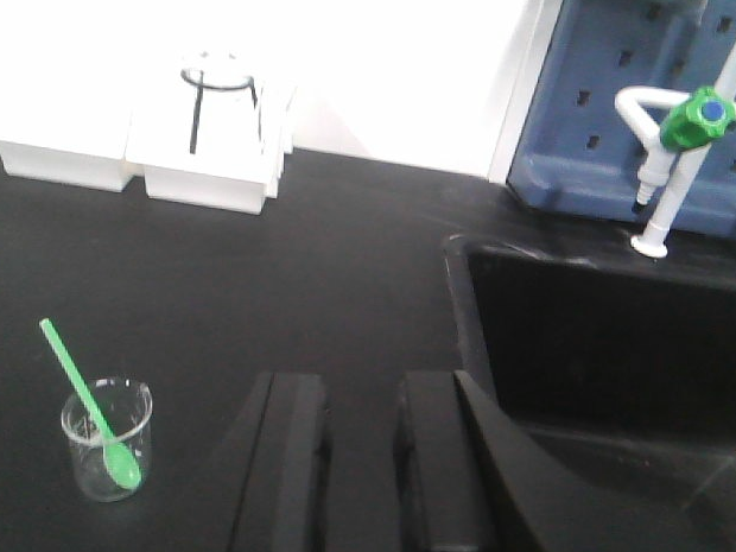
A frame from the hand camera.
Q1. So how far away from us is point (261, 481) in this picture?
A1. around 8.6 centimetres

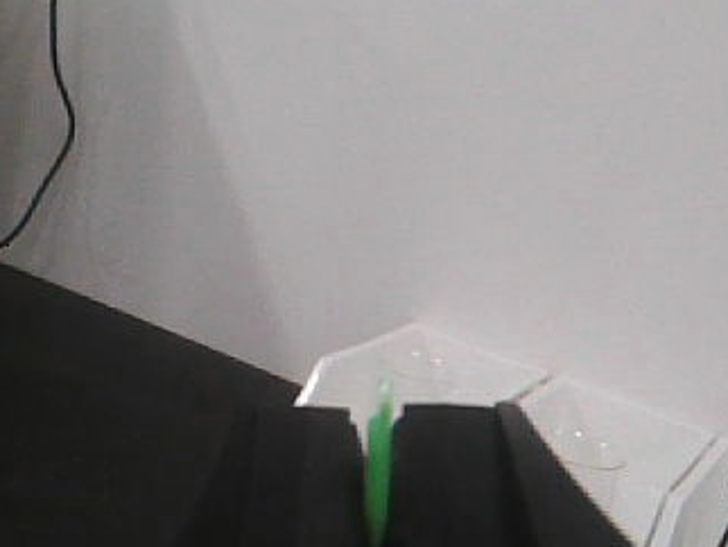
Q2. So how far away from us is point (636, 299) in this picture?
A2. around 105.3 centimetres

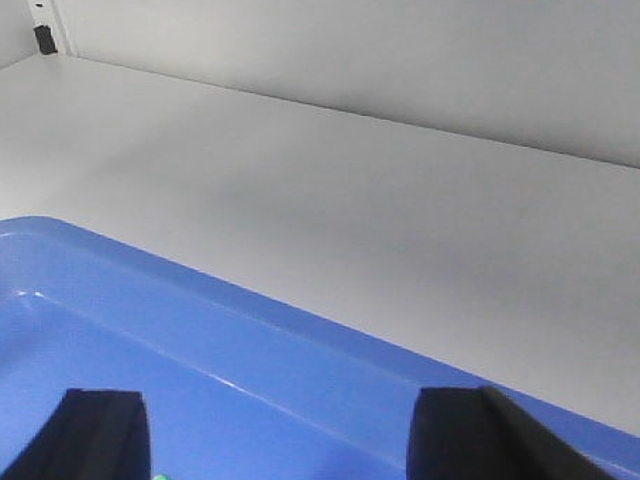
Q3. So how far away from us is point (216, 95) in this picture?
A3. around 49.0 centimetres

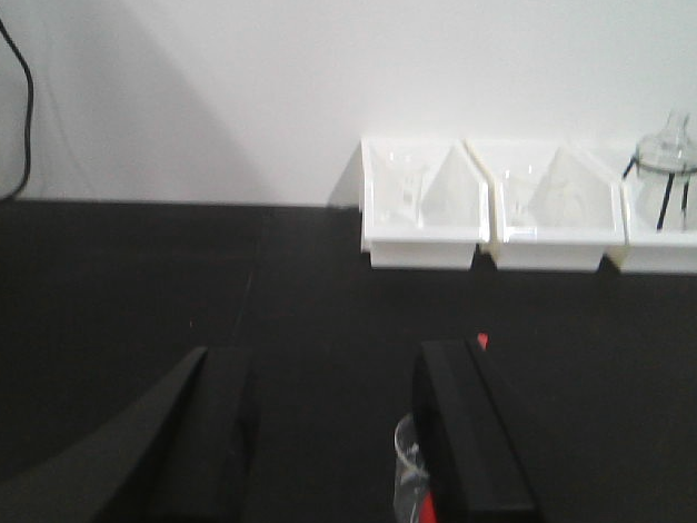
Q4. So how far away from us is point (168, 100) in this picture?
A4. around 79.4 centimetres

